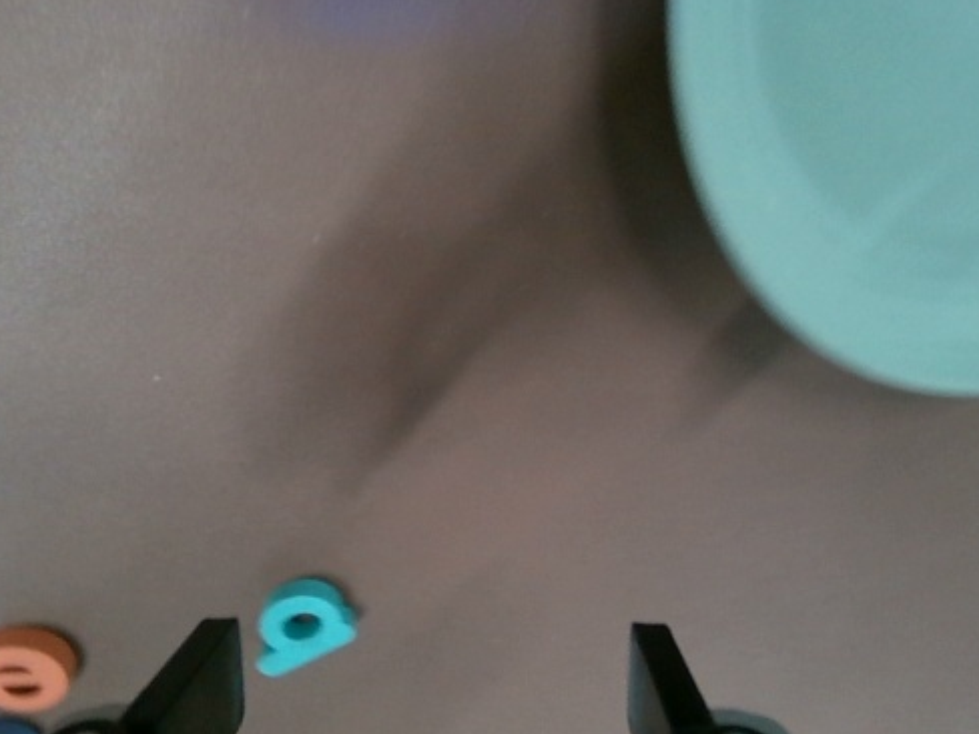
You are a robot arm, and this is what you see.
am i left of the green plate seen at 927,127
Yes.
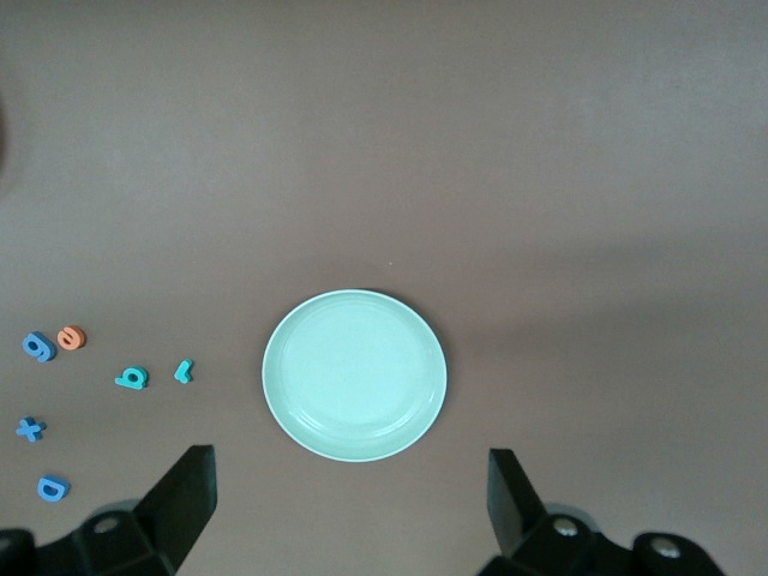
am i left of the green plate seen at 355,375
No.
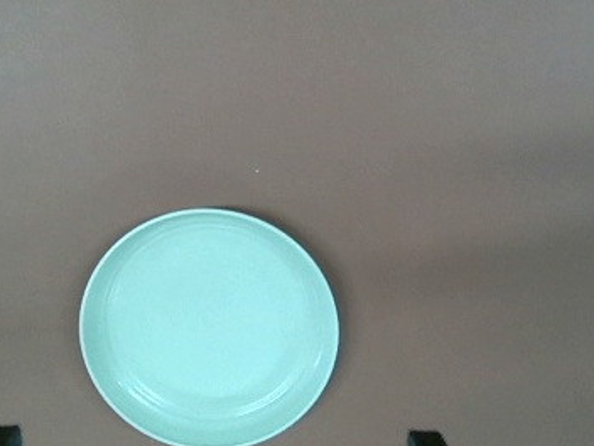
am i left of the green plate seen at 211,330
No.
